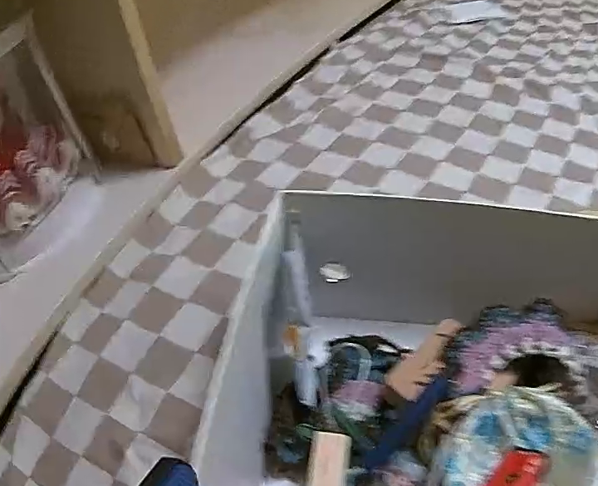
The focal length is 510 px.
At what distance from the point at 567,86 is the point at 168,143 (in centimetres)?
52.0

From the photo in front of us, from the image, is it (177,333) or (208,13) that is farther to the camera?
(208,13)

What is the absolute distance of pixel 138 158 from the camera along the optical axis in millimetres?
532

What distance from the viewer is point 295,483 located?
287mm

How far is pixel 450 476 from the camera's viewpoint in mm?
227

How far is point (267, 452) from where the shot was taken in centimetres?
28.8

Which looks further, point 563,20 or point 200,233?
point 563,20

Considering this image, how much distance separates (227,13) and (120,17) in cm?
51.9

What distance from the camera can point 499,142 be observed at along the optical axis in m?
0.539

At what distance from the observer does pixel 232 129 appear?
23.13 inches

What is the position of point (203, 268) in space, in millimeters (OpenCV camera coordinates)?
(-83, 21, 441)

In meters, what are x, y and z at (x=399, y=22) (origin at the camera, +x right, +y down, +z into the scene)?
(0.150, -0.373, 0.790)

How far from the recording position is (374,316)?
367 mm

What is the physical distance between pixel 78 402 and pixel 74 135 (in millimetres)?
275

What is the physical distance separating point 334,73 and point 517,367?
493 millimetres

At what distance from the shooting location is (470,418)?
0.809 ft

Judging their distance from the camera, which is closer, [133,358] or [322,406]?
[322,406]
